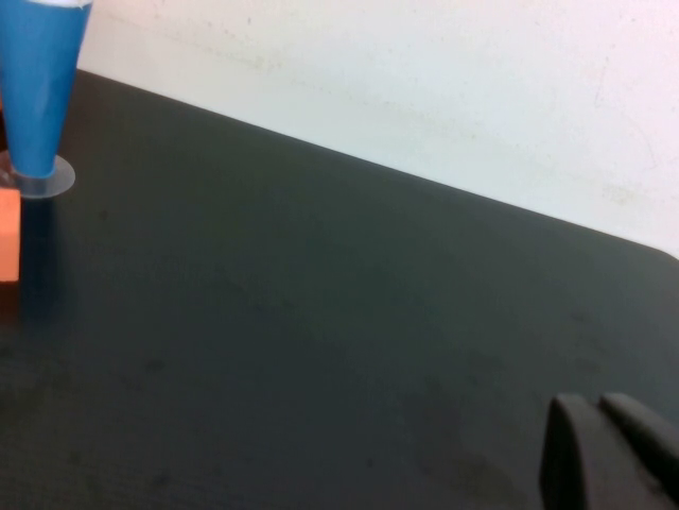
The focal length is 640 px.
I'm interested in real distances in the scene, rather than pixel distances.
distance from the spot at column 308, row 298 to the spot at column 390, row 401 is roughly 0.089 meters
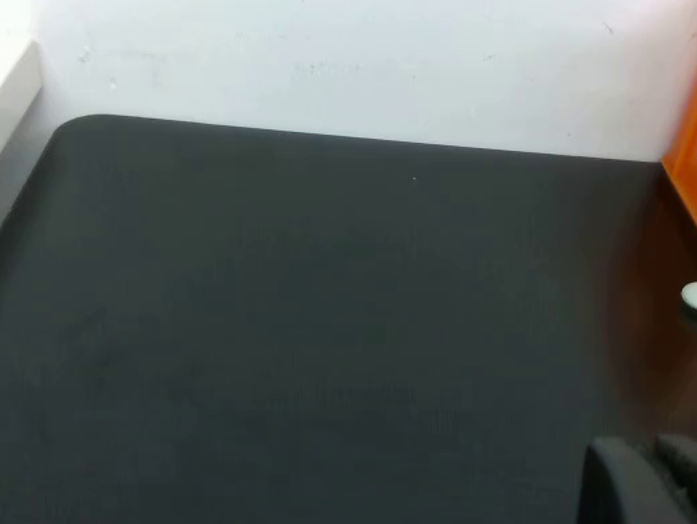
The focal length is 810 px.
distance from the spot at column 598, row 249 to the spot at column 629, row 395 is roughly 0.117 meters
